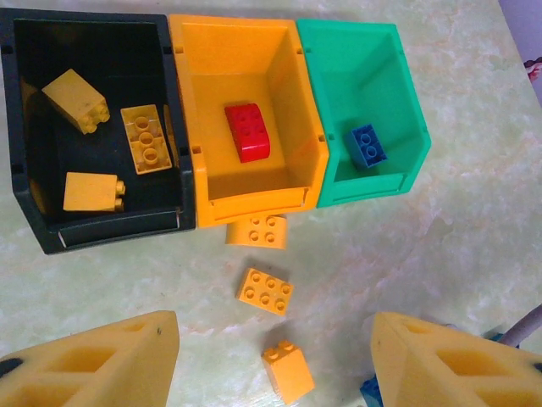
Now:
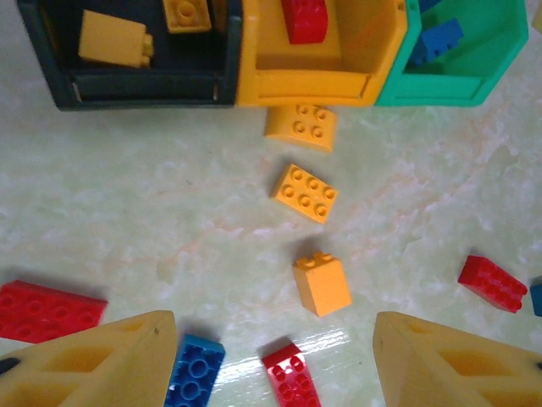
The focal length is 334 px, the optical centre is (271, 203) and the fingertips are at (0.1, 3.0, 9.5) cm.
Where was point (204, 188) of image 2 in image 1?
[176, 298]
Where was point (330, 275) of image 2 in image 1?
[292, 364]
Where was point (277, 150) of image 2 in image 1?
[238, 255]
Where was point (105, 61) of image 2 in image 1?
[85, 210]
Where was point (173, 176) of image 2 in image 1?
[148, 291]
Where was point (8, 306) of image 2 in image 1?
out of view
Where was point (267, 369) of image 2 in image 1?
out of view
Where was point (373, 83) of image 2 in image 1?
[311, 193]
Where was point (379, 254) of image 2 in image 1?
[339, 333]
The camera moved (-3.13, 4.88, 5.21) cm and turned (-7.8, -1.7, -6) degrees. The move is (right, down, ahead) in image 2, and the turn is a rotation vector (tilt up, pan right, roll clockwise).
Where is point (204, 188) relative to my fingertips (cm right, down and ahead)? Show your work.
Same point in image 1: (176, 298)
Lens distortion: small
With the camera's turn undone = (176, 298) rotated by (7.8, 1.7, 6) degrees = (182, 240)
Shift in y = 240 - 188 = 52 px
Pixels from centre = 240 - 203 = 37 px
Depth = (focal length * move down - pixels from centre * move ahead) / shift = (334 * 4.88 - 37 * 5.21) / 52 = (1629.92 - 192.77) / 52 = 1437.15 / 52 = 27.6 cm
Right of the camera = (x - centre x) * depth / focal length = (204 - 271) * 27.6 / 334 = -5.5 cm
Down from the camera = (y - centre y) * depth / focal length = (188 - 203) * 27.6 / 334 = -1.2 cm
Offset = (right, down, depth) - fingertips = (-5.5, -1.2, 27.6) - (0.1, 3.0, 9.5) = (-5.6, -4.2, 18.1) cm
Between the fingers? no
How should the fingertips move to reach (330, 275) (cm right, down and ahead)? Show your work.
Same point in image 1: (292, 364)
Lens distortion: small
With the camera's turn undone = (292, 364) rotated by (7.8, 1.7, 6) degrees = (287, 313)
Shift in x = 287 - 330 = -43 px
Pixels from centre = 287 - 271 = 16 px
Depth = (focal length * move right - pixels from centre * move ahead) / shift = (334 * (-3.13) - 16 * 5.21) / (-43) = (-1045.42 - 83.36) / (-43) = -1128.78 / (-43) = 26.3 cm
Right of the camera = (x - centre x) * depth / focal length = (330 - 271) * 26.3 / 334 = 4.6 cm
Down from the camera = (y - centre y) * depth / focal length = (275 - 203) * 26.3 / 334 = 5.7 cm
Offset = (right, down, depth) - fingertips = (4.6, 5.7, 26.3) - (0.1, 3.0, 9.5) = (4.5, 2.7, 16.8) cm
Between the fingers? no
